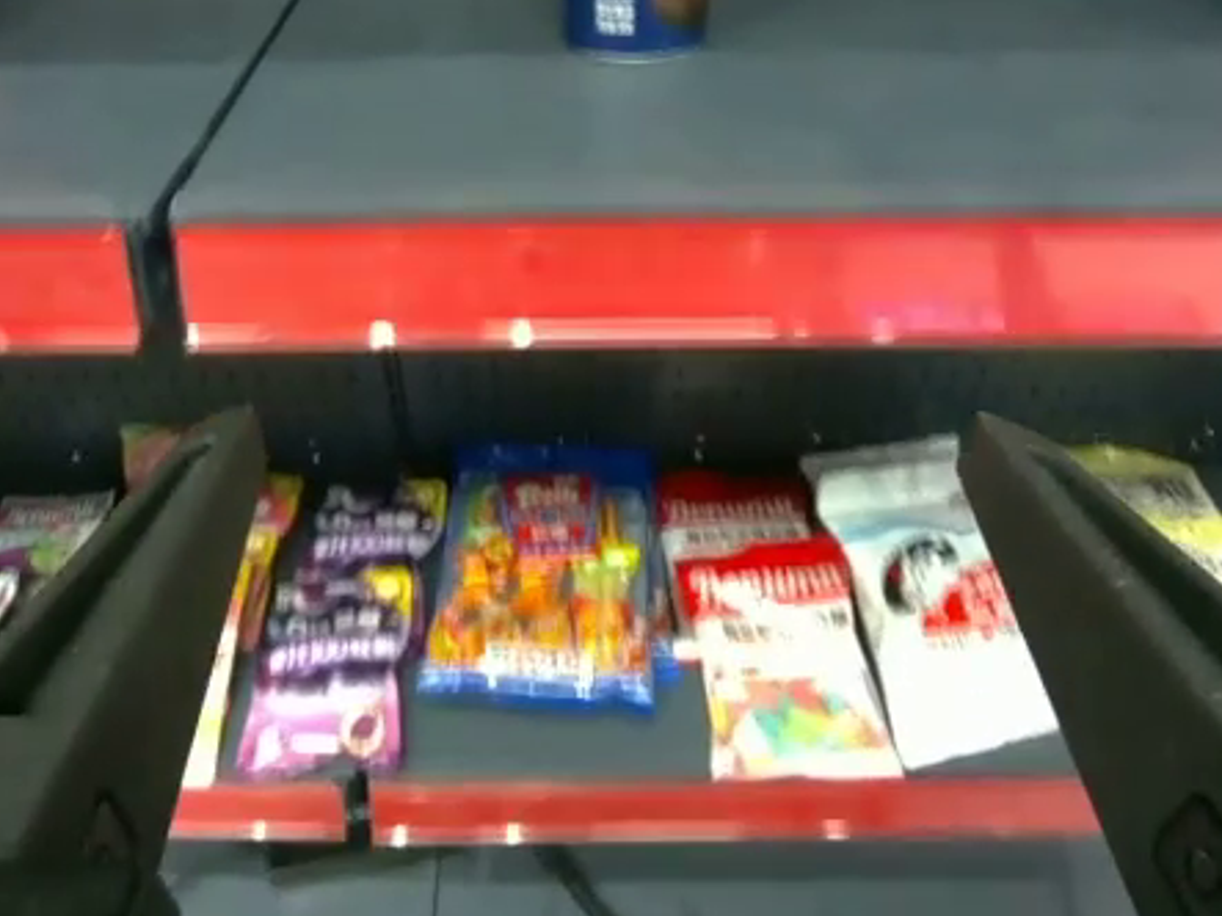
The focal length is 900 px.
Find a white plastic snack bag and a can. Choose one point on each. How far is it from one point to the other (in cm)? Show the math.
White plastic snack bag: pixel (966, 696), depth ≈ 60.5 cm
Can: pixel (616, 28), depth ≈ 38.3 cm
Difference across the image ≈ 42.2 cm
Depth difference = 60.5 - 38.3 = 22.2 cm
Distance = √(difference across the image² + depth difference²) = √(42.2² + 22.2²) = 47.7 cm
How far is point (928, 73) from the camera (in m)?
0.370
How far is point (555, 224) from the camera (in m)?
0.290
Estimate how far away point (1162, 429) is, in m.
0.759
